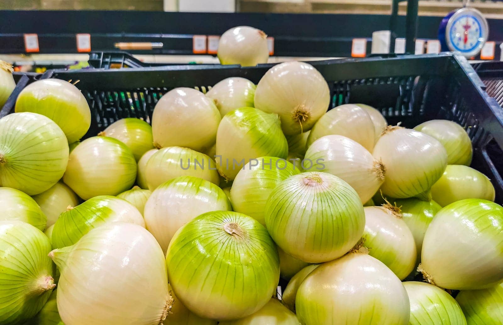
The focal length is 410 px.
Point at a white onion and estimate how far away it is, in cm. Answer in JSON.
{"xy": [314, 217], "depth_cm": 34.5}
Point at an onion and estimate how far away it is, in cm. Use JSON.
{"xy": [223, 265], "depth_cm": 33.4}
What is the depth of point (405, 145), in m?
0.470
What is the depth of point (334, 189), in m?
0.359
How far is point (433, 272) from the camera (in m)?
0.402
